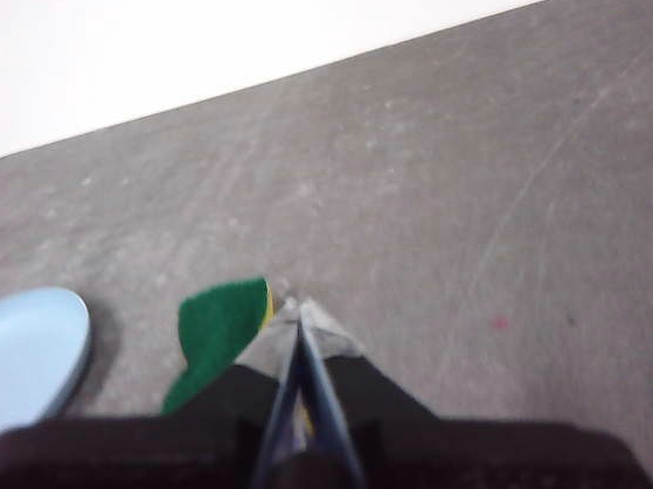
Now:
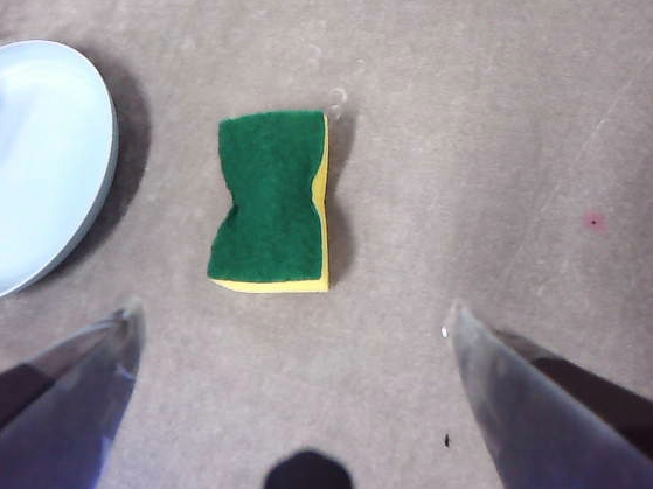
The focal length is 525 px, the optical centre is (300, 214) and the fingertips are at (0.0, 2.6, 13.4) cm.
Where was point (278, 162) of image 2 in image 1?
[228, 316]
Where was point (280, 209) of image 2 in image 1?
[229, 350]
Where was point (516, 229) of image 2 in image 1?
[438, 344]
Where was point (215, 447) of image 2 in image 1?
out of view
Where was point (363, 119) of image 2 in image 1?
[303, 295]
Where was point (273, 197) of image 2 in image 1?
[223, 342]
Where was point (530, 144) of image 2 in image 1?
[435, 285]
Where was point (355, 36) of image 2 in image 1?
[293, 248]
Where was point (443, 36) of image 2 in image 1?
[358, 236]
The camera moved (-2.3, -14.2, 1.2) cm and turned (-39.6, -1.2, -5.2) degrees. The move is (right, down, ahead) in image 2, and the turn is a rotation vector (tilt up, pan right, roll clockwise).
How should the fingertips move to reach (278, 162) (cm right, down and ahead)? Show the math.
Match in image 1: (228, 316)
Lens distortion: small
Corrected for the turn = (228, 316) rotated by (39.6, 1.2, 5.2) degrees = (240, -79)
Disparity in y = -79 − 162 = -241 px
Pixels from centre = -79 − 214 = -293 px
Depth = (focal length × move down − pixels from centre × move ahead) / disparity = (525 × (-14.2) − (-293) × 1.2) / (-241) = (-7455 − (-351.6)) / (-241) = -7103.4 / (-241) = 29.5 cm
Right of the camera = (x − centre x) × depth / focal length = (278 − 300) × 29.5 / 525 = -1.2 cm
Down from the camera = (y − centre y) × depth / focal length = (162 − 214) × 29.5 / 525 = -2.9 cm
From the fingertips = (right, down, depth) − fingertips = (-1.2, -2.9, 29.5) − (0.0, 2.6, 13.4) = (-1.2, -5.5, 16.1) cm
Between the fingers? no
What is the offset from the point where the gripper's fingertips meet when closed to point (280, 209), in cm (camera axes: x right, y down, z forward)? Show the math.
Match in image 1: (229, 350)
Lens distortion: small
Corrected for the turn = (229, 350) rotated by (39.6, 1.2, 5.2) degrees = (241, -38)
Disparity in y = -38 − 209 = -247 px
Pixels from centre = -38 − 214 = -252 px
Depth = (focal length × move down − pixels from centre × move ahead) / disparity = (525 × (-14.2) − (-252) × 1.2) / (-247) = (-7455 − (-302.4)) / (-247) = -7152.6 / (-247) = 29.0 cm
Right of the camera = (x − centre x) × depth / focal length = (280 − 300) × 29.0 / 525 = -1.1 cm
Down from the camera = (y − centre y) × depth / focal length = (209 − 214) × 29.0 / 525 = -0.3 cm
From the fingertips = (right, down, depth) − fingertips = (-1.1, -0.3, 29.0) − (0.0, 2.6, 13.4) = (-1.1, -2.9, 15.6) cm
Between the fingers? no
